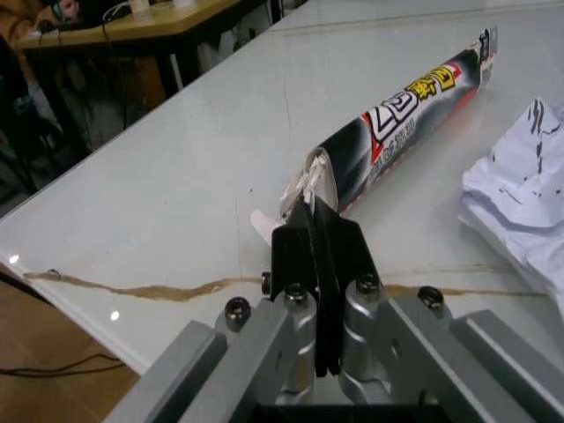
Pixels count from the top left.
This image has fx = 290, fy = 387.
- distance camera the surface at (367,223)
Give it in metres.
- ~0.142 m.
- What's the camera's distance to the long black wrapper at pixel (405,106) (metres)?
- ~0.157 m.
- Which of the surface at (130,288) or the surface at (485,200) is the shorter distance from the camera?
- The surface at (485,200).
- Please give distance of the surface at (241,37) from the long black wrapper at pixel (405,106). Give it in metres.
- ~2.417 m.
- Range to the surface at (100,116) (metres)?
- ~1.530 m.
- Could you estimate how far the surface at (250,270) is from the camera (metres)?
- ~0.135 m.
